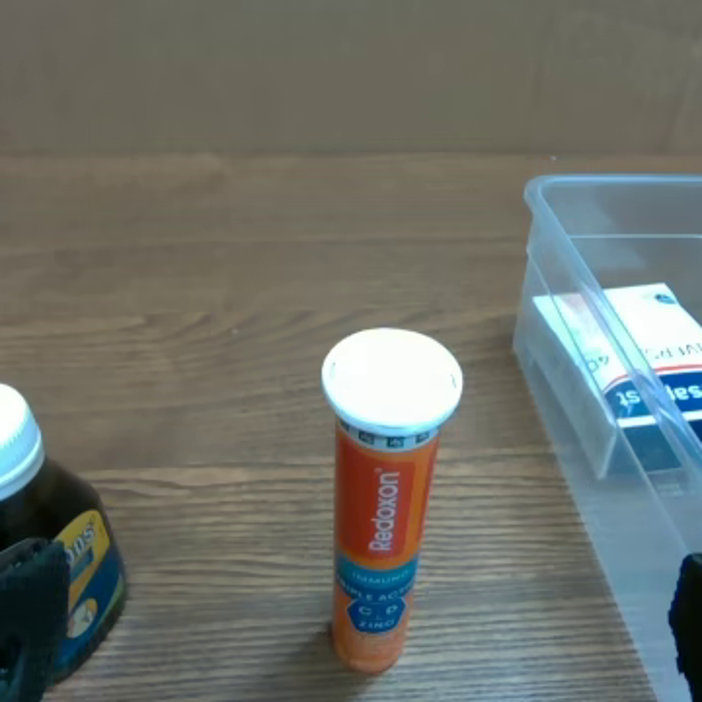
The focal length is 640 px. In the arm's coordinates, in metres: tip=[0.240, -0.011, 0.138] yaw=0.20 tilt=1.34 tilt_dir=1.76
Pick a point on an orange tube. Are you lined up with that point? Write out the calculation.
Orange tube: pixel (387, 496)
Spot straight below the gripper: below the image
Offset right in the image ≈ 0.007 m
Offset up in the image ≈ 0.045 m
Image right, in the arm's axes = (cos(yaw), sin(yaw)) = (cos(0.20), sin(0.20)) = (0.980, 0.199)
Image up, in the arm's axes = (-sin(yaw), cos(yaw)) = (-0.199, 0.980)
Move = offset right × image right + offset up × image up = 0.007 × (0.980, 0.199) + 0.045 × (-0.199, 0.980) = (-0.002, 0.045) m
Target = tip + move = (0.240, -0.011) + (-0.002, 0.045) = (0.238, 0.034) m
Length of the move = √((-0.002)² + 0.045²) = 0.045 m
Lined up (within 0.02 m)? 0.045 ≥ 0.02, so no
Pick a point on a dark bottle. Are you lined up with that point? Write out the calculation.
Dark bottle: pixel (6, 509)
Spot straight below the gripper: below the image
Offset right in the image ≈ -0.098 m
Offset up in the image ≈ 0.056 m
Image right, in the arm's axes = (cos(yaw), sin(yaw)) = (cos(0.20), sin(0.20)) = (0.980, 0.199)
Image up, in the arm's axes = (-sin(yaw), cos(yaw)) = (-0.199, 0.980)
Move = offset right × image right + offset up × image up = -0.098 × (0.980, 0.199) + 0.056 × (-0.199, 0.980) = (-0.107, 0.035) m
Target = tip + move = (0.240, -0.011) + (-0.107, 0.035) = (0.133, 0.024) m
Length of the move = √((-0.107)² + 0.035²) = 0.113 m
Lined up (within 0.02 m)? 0.113 ≥ 0.02, so no
